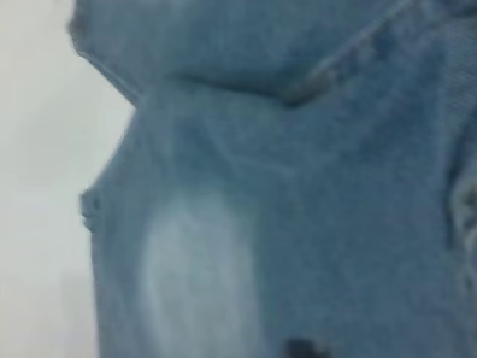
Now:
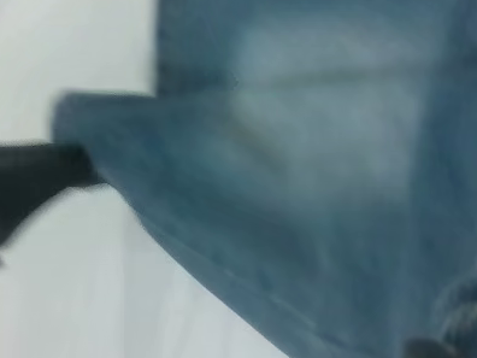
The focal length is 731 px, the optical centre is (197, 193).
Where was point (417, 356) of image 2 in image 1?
on the gripper
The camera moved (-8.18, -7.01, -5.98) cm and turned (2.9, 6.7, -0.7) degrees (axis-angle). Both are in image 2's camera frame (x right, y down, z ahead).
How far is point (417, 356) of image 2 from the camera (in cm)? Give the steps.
In image 1: it moves with the camera, so can't triangulate
Depth by eye ≈ 12.0 cm
